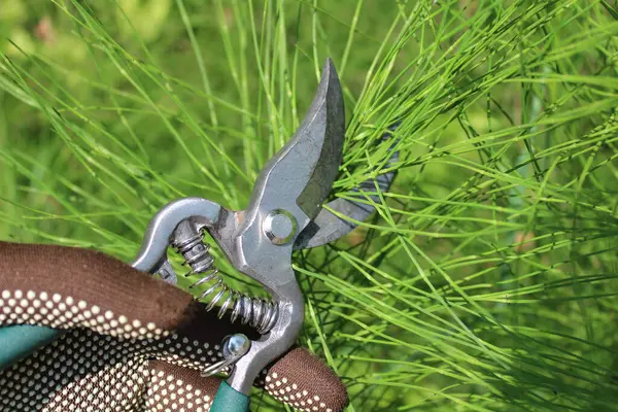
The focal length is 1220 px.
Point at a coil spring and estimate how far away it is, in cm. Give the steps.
Position in the image: (234, 298)
Endpoints: (175, 240), (268, 331)
Span in pixels = sqrt((268 - 175)^2 + (331 - 240)^2) = 130 px
Physical span: about 4.4 cm
Distance = focal length * physical span / span in pixels = 1220 * 4.4 / 130 = 41.3 cm
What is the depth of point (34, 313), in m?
0.384
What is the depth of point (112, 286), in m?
0.384
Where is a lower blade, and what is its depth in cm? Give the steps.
Position in the image: (347, 209)
Endpoints: (295, 249), (399, 158)
Span in pixels = sqrt((399 - 295)^2 + (249 - 158)^2) = 138 px
Physical span: about 5.0 cm
Distance = focal length * physical span / span in pixels = 1220 * 5.0 / 138 = 44.2 cm
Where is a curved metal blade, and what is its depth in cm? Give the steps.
Position in the image: (306, 156)
Endpoints: (281, 207), (337, 75)
Span in pixels = sqrt((337 - 281)^2 + (207 - 75)^2) = 143 px
Physical span: about 4.9 cm
Distance = focal length * physical span / span in pixels = 1220 * 4.9 / 143 = 41.8 cm
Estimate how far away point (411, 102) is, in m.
0.431
